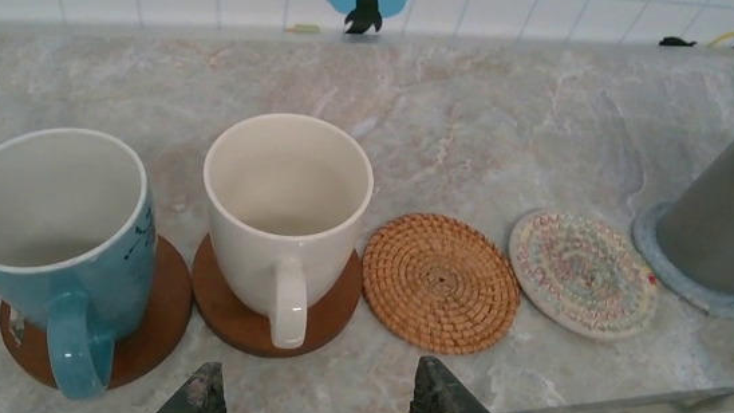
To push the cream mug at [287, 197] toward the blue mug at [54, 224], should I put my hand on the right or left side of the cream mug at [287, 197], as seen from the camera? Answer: right
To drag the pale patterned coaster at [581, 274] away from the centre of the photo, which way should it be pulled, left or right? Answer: right
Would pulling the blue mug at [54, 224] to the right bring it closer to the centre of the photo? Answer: yes
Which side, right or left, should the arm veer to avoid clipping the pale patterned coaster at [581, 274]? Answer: left
